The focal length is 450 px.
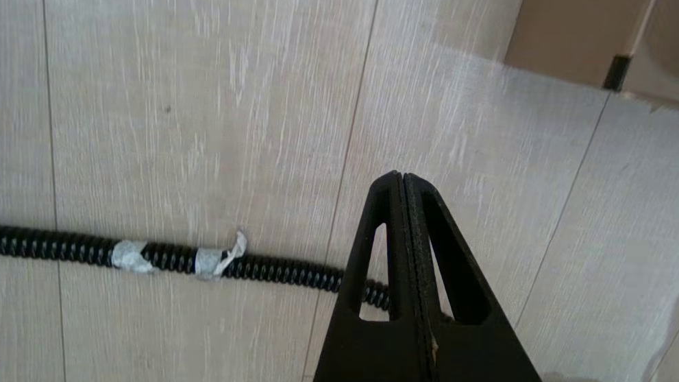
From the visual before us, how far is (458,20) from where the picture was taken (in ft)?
1.05

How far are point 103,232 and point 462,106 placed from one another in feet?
0.95

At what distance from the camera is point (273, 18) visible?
0.999ft

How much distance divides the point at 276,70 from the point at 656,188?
0.35m

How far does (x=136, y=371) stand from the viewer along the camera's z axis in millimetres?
391

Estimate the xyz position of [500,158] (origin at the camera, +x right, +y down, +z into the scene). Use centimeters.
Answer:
(13.2, -2.7, 36.1)

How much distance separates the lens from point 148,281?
362mm

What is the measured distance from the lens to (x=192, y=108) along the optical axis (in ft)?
1.04

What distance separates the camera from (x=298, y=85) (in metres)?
0.32

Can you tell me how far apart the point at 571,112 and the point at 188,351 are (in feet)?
1.25

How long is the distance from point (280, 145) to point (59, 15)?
15.8cm

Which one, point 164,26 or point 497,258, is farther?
point 497,258

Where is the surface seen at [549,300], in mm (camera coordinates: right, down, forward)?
(207, 107, 424)

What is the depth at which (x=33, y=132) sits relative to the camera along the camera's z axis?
31.1 centimetres

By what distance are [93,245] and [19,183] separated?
0.07 metres

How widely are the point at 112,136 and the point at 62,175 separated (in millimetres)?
47

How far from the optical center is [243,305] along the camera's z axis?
0.38 m

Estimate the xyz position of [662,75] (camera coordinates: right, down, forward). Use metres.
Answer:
(0.259, -0.092, 0.344)

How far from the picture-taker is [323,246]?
1.213 ft

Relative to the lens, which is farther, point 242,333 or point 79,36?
point 242,333
